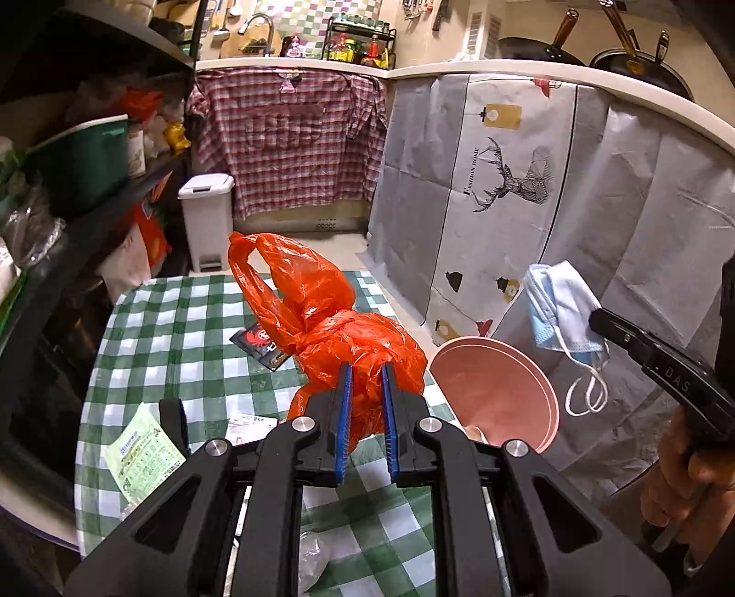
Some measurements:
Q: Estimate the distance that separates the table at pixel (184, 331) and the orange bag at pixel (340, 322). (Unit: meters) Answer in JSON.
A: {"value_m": 0.33}
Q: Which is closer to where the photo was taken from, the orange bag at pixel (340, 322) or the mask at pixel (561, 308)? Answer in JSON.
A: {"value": "orange bag"}
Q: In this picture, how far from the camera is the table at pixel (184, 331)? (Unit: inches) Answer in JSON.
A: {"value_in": 14}
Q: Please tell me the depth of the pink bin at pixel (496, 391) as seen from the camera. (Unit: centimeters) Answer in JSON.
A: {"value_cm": 51}
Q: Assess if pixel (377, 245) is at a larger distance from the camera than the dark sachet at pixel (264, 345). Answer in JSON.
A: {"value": true}
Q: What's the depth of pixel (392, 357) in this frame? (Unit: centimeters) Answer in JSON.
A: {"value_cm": 13}
